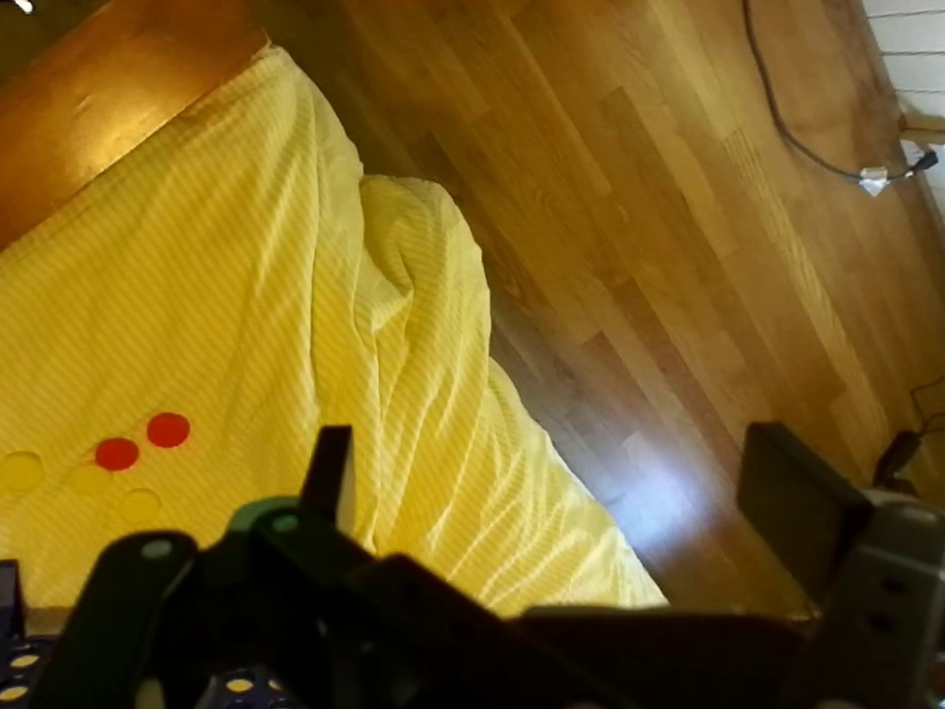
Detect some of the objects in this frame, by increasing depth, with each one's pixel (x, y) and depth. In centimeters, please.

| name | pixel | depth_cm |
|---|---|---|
| red round disc | [164, 429] | 58.8 |
| red round disc | [111, 454] | 58.8 |
| yellow round disc | [86, 480] | 59.3 |
| yellow round disc | [138, 505] | 61.4 |

